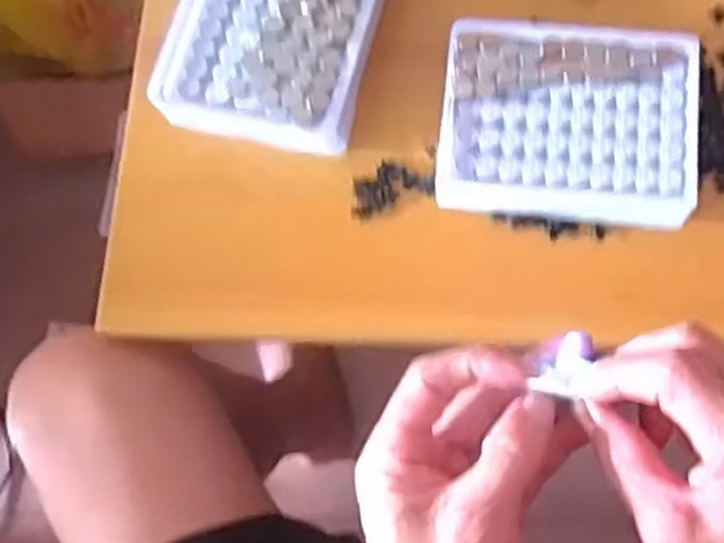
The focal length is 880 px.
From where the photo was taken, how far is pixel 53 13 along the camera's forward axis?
879mm

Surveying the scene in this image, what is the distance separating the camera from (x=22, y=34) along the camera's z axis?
0.878 m

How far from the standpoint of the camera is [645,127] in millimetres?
433

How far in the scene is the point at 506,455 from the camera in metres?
0.322

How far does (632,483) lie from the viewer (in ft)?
1.042

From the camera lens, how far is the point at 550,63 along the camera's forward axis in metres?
0.444

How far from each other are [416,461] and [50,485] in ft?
0.708

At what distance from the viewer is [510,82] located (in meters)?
0.445

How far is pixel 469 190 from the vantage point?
440 millimetres

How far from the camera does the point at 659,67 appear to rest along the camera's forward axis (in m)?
0.436

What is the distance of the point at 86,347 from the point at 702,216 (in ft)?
1.060

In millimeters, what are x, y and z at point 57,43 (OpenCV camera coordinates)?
(-279, -215, 890)

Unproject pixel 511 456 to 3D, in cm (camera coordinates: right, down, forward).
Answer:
(5.7, 6.9, 32.2)

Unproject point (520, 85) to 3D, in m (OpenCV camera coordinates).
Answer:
(0.083, -0.096, 0.445)
